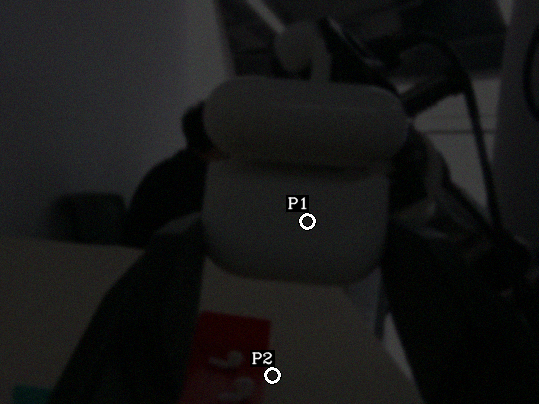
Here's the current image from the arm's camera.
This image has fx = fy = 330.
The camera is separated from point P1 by 8.7 cm.
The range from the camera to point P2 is 31.5 cm.
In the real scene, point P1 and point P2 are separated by 27.9 cm, point to point.
